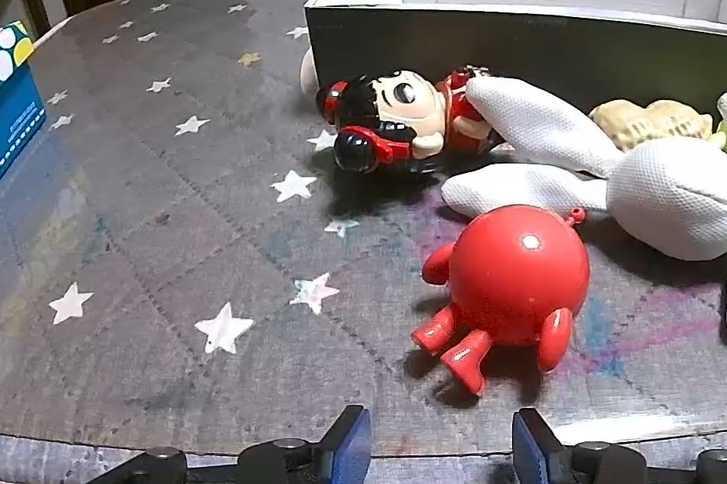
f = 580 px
- For my depth test, please say which of the grey star-patterned cover at (169, 223) and the white plush toy at (678, 195) is the farther object.
- the grey star-patterned cover
- For my depth test, please say which of the red ball at (518, 265) and the doll at (402, 119) is the farther object.
- the doll
- check: width of the red ball at (518, 265) < 71 mm? Answer yes or no.
- yes
